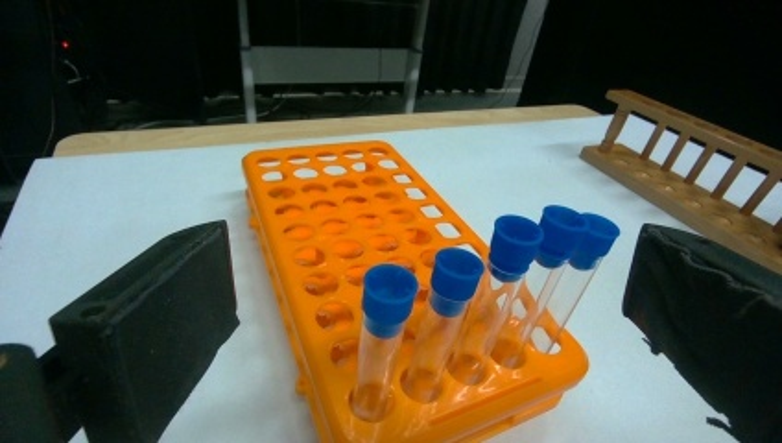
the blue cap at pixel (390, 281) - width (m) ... 0.014
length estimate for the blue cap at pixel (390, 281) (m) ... 0.022
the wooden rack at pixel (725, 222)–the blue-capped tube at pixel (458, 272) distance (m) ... 0.394
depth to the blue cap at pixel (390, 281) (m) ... 0.122
